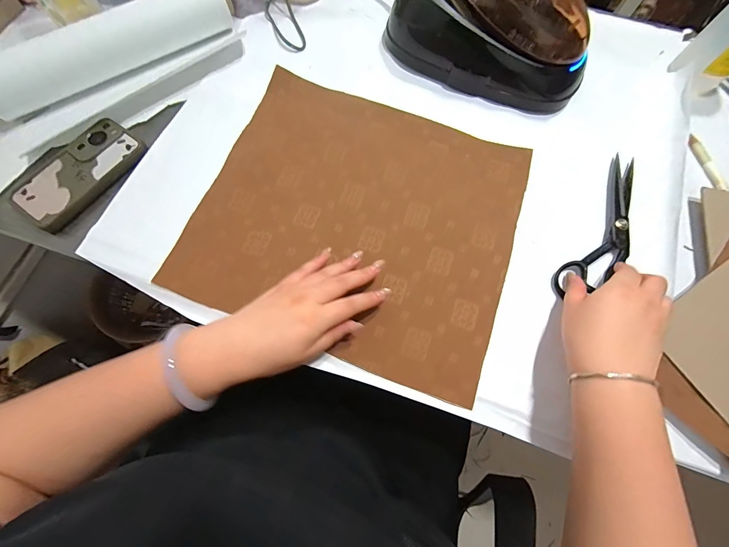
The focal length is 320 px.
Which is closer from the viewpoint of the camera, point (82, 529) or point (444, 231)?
point (82, 529)

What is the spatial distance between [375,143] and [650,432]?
0.434m

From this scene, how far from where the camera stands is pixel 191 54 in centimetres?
48.4

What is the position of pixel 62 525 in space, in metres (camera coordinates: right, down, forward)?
(-0.186, 0.155, 0.195)

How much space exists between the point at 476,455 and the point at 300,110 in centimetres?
105.7

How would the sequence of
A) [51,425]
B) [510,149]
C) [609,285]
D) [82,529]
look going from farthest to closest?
[510,149] > [609,285] > [51,425] > [82,529]

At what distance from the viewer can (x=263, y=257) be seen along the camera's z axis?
0.394m

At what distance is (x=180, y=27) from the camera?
1.540 feet

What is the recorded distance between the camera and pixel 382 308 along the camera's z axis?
0.383 meters

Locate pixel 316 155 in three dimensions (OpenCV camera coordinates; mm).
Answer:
(-68, -167, 448)

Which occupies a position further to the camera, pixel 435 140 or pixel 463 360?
pixel 435 140

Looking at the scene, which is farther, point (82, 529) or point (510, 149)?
point (510, 149)

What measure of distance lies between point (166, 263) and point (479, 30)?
511 mm

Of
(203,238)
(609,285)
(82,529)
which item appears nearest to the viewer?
(82,529)

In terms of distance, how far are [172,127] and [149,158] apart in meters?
0.055

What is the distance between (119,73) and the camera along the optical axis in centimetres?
47.2

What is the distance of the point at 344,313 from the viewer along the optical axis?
333 millimetres

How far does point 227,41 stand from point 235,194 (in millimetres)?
271

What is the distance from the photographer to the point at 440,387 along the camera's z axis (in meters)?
0.359

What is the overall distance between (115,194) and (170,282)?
0.492 ft

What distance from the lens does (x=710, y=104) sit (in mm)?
505

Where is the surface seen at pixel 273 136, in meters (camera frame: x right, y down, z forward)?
(-0.131, -0.198, 0.458)

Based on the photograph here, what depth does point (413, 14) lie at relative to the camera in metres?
0.464
